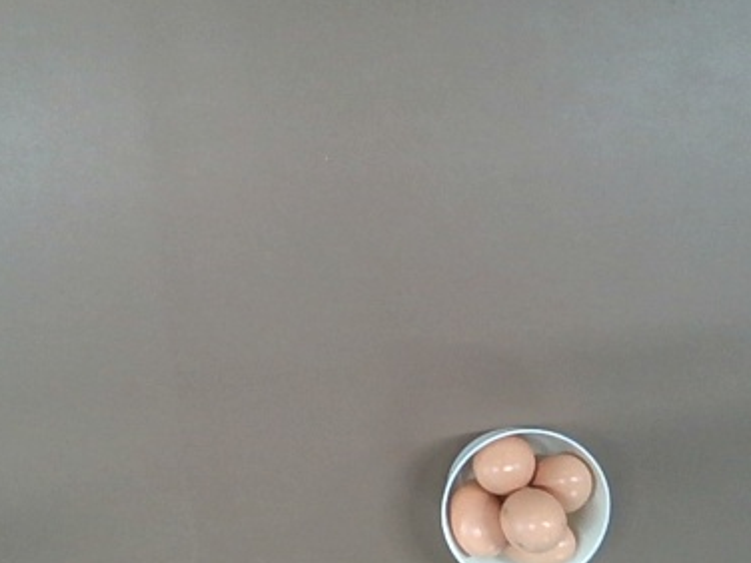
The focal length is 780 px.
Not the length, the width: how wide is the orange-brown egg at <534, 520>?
~0.04 m.

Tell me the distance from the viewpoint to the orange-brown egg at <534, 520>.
~0.51 m.

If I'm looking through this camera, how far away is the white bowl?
~0.55 m.

